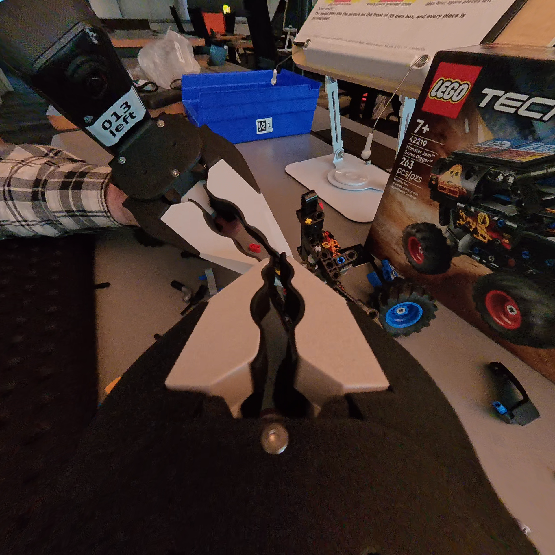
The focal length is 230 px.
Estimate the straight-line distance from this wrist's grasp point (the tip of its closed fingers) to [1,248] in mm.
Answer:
353

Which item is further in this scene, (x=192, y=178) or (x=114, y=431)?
(x=192, y=178)

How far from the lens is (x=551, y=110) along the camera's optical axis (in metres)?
0.138

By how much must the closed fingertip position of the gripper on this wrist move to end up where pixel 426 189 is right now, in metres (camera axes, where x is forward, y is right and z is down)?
(0.061, 0.136, -0.066)

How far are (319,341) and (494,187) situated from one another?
0.197 metres

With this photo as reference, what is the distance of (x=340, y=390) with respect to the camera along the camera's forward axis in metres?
0.063

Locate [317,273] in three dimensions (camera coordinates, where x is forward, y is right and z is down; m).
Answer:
(0.166, 0.028, -0.003)

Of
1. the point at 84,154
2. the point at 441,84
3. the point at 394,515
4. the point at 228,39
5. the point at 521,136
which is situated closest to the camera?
the point at 394,515

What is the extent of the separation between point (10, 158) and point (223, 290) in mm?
348

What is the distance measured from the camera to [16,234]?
269 mm

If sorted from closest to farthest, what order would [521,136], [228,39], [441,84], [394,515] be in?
[394,515], [521,136], [441,84], [228,39]

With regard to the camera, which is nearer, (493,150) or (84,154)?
(493,150)

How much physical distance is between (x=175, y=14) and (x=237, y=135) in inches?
206.31

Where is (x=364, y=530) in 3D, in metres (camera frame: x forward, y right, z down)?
(0.038, 0.014, 0.042)

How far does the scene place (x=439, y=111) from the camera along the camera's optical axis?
182 millimetres

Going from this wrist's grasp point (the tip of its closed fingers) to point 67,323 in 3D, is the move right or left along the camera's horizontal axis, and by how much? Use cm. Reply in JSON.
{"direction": "left", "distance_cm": 19.1}

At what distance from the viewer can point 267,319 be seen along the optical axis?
23.8 cm

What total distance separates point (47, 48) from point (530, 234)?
0.293 meters

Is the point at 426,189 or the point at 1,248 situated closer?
the point at 426,189

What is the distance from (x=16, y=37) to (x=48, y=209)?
220mm

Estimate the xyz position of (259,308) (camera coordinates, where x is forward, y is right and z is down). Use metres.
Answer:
(0.100, -0.008, 0.013)

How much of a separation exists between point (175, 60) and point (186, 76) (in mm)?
316

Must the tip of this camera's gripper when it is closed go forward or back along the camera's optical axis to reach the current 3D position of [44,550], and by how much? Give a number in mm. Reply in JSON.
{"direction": "back", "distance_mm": 115}

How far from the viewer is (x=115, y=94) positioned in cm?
13.4

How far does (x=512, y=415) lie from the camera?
168mm

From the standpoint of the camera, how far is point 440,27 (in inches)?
9.29

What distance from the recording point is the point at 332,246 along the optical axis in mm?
168
